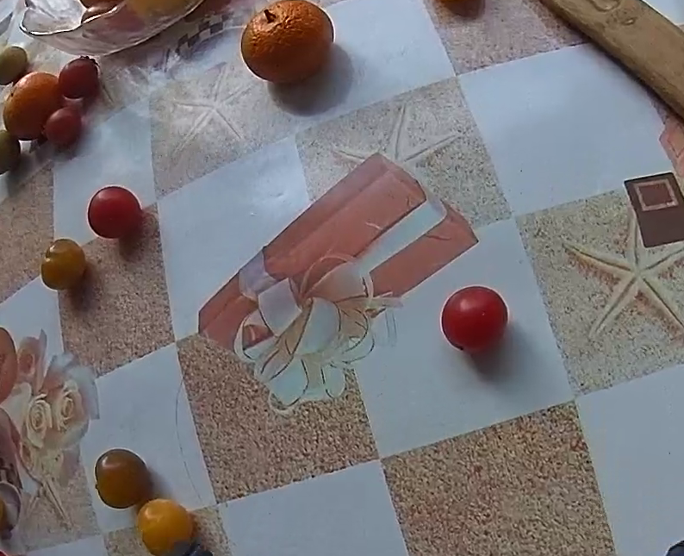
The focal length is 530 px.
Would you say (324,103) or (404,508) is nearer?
(404,508)

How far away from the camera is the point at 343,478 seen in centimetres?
16.8

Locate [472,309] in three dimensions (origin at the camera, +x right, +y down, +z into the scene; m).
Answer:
(0.038, 0.009, 0.153)

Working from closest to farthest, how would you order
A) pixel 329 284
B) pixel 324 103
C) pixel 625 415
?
pixel 625 415 → pixel 329 284 → pixel 324 103

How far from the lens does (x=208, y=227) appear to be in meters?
0.208

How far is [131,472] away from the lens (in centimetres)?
17.9

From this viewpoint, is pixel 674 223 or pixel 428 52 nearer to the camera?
pixel 674 223

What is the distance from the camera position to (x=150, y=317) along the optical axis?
0.680 feet

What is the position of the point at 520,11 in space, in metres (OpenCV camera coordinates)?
(0.067, -0.114, 0.192)

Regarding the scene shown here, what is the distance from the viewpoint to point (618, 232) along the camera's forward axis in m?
0.159

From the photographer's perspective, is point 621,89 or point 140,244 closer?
point 621,89

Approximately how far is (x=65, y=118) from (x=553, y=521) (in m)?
0.284

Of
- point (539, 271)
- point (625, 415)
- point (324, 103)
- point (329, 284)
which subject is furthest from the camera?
point (324, 103)

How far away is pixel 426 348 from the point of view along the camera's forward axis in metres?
0.170

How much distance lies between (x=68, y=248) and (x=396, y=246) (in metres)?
0.145

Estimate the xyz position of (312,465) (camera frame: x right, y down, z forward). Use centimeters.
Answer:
(-1.1, 6.3, 17.2)

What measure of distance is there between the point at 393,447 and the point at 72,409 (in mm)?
147

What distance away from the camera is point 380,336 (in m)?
0.175

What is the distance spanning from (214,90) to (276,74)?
0.042 metres

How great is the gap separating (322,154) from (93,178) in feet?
0.398

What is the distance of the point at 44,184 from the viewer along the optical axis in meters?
0.254

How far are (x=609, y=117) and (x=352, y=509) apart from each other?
166 millimetres

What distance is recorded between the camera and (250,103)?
0.716 feet
